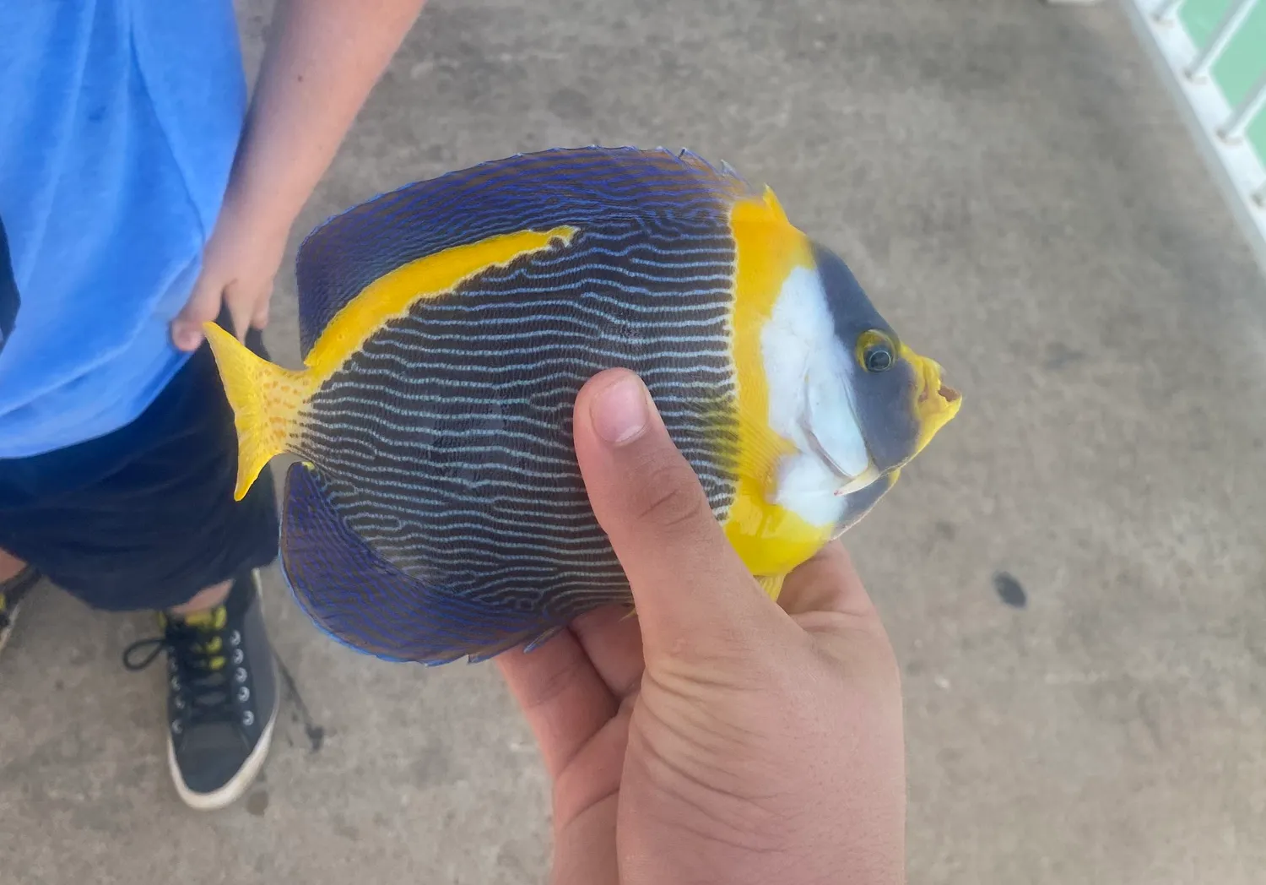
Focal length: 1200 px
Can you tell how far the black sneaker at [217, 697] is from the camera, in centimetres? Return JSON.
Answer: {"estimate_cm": 97}
